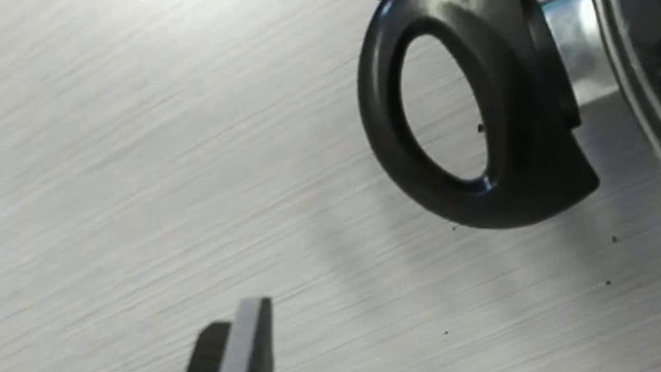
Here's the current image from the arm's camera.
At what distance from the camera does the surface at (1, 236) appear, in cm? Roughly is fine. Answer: Close to 38 centimetres.
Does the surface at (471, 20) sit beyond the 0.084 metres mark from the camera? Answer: Yes.
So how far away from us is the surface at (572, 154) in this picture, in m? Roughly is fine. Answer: Maybe 0.21 metres.
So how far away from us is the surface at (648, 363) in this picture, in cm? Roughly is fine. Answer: Close to 33 centimetres.
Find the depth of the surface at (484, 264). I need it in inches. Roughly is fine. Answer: Around 13 inches.
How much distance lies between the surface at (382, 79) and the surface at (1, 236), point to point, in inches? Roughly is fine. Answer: About 10 inches.
